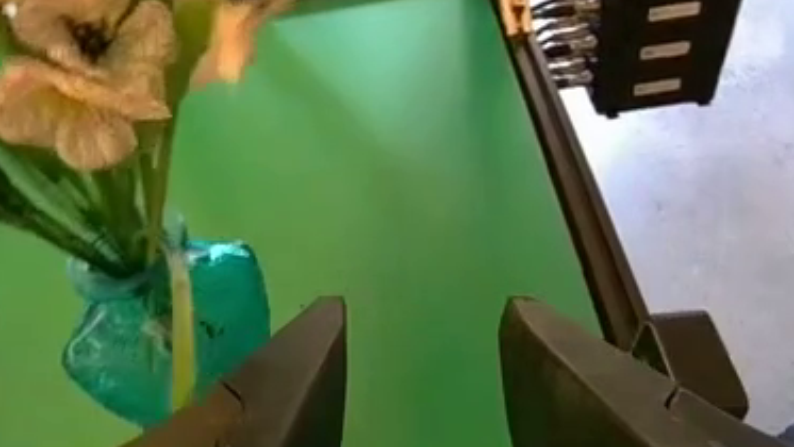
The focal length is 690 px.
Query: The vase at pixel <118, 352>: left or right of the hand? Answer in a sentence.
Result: That's left.
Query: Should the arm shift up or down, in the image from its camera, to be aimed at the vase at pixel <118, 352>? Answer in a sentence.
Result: That's a move down.
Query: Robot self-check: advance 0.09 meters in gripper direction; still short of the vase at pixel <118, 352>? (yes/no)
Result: yes
